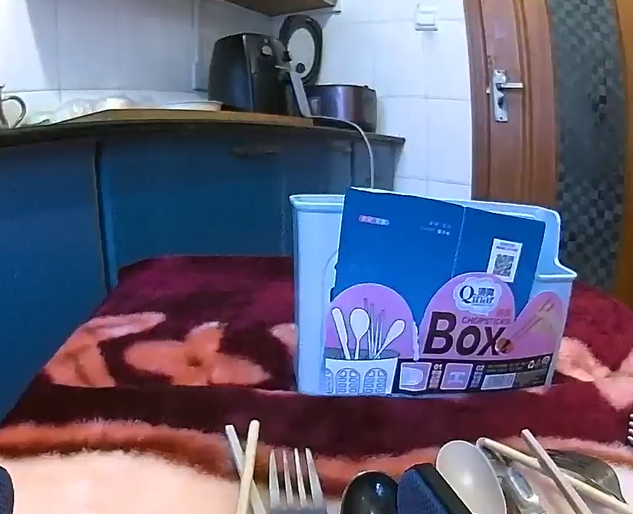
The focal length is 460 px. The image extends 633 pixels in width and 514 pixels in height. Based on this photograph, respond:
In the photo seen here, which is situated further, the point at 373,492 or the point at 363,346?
the point at 363,346

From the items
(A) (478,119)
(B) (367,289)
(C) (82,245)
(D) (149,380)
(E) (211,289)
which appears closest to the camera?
(B) (367,289)

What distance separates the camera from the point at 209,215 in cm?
80.5

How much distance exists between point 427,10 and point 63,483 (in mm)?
1721

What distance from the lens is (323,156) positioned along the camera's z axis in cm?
115.2

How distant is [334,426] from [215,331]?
0.485 feet

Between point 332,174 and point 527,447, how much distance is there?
1050mm

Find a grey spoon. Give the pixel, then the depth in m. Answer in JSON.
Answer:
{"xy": [473, 484], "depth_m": 0.174}

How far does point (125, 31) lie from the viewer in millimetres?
1129

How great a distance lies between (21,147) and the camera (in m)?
0.473

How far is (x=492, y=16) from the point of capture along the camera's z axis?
1.337 meters

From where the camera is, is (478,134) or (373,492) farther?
(478,134)

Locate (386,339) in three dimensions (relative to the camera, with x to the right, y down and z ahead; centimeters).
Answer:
(4.0, 4.5, 25.5)

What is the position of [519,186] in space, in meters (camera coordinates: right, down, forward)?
(0.693, -0.255, 1.433)

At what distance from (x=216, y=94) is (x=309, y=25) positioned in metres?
0.546

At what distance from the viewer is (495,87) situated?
139.8 centimetres

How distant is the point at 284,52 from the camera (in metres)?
1.258

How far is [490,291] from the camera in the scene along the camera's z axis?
0.250 metres
